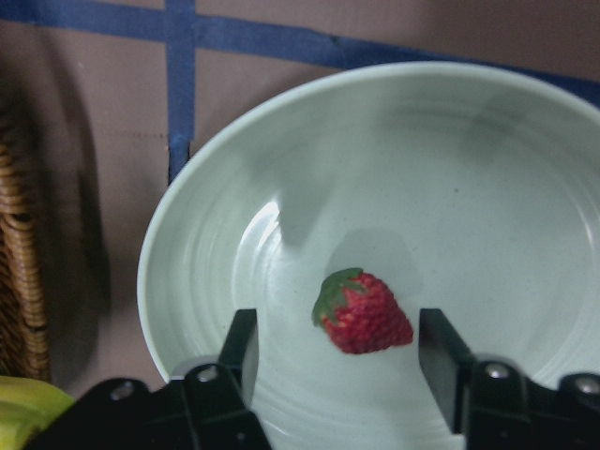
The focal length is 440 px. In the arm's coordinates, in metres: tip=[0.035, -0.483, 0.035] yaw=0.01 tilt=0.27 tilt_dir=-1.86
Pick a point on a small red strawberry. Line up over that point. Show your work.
Small red strawberry: at (357, 309)
Going straight down, the gripper lands at: (340, 308)
Gap right in the image ≈ 0.006 m
Gap up in the image ≈ 0.000 m
Image right, in the arm's axes = (cos(yaw), sin(yaw)) = (cos(0.01), sin(0.01)) = (1.000, 0.010)
Image up, in the arm's axes = (-sin(yaw), cos(yaw)) = (-0.010, 1.000)
Move = gap right · image right + gap up · image up = 0.006 · (1.000, 0.010) + 0.000 · (-0.010, 1.000) = (0.006, 0.000) m
New position = tip + move = (0.035, -0.483) + (0.006, 0.000) = (0.041, -0.483) m
Distance to move = √(0.006² + 0.000²) = 0.006 m
Lined up to begin with (within 0.02 m)? 0.006 < 0.02, so yes
